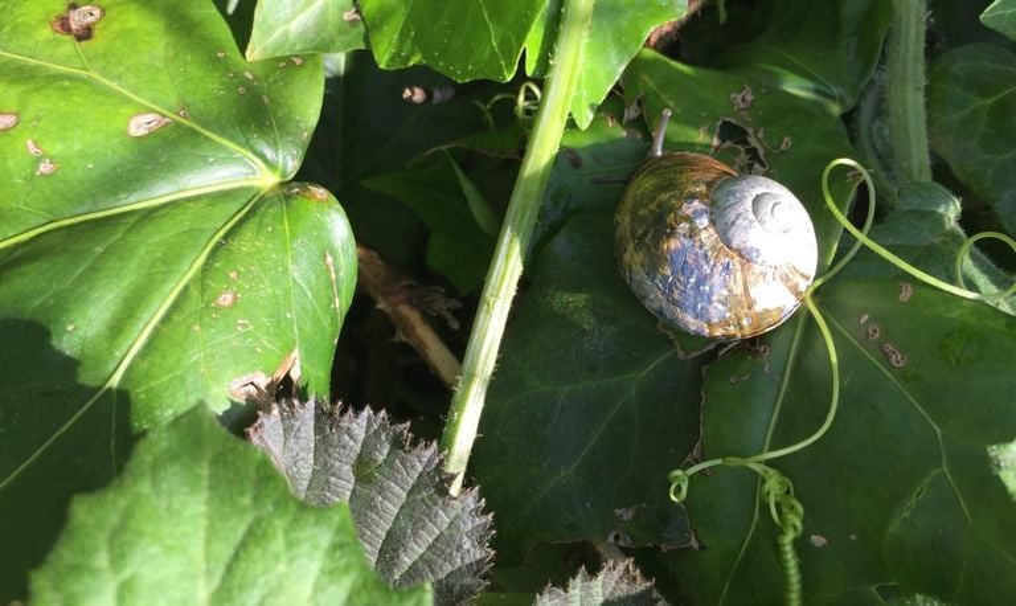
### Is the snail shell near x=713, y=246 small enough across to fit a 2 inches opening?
yep

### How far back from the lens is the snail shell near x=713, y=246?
approximately 8.4 inches

